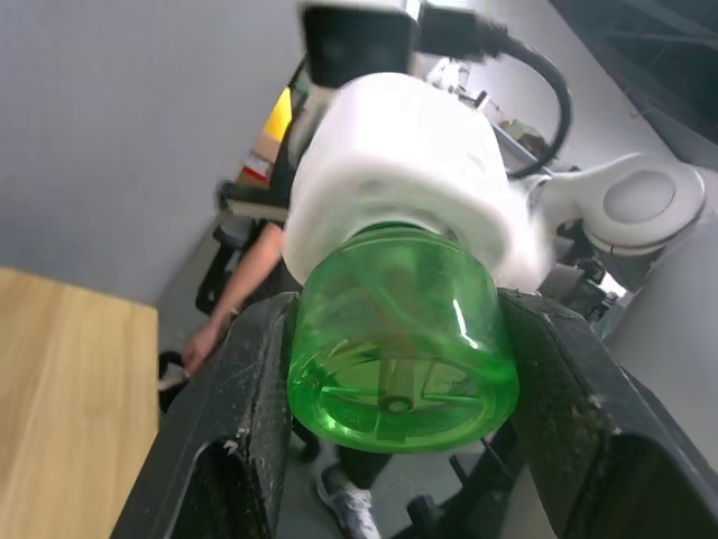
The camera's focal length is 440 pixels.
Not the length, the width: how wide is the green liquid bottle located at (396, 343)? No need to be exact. 4 cm.
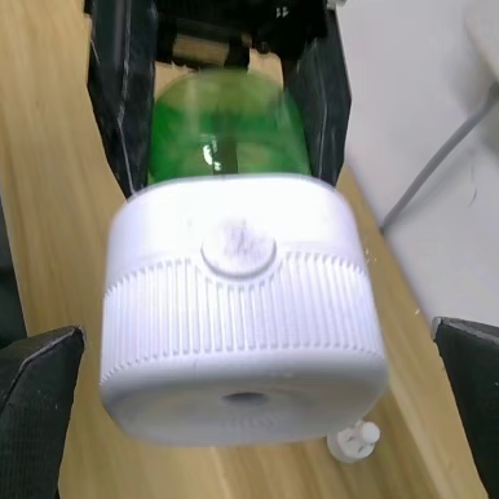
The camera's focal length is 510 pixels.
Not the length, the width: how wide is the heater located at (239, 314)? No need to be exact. 5 cm.
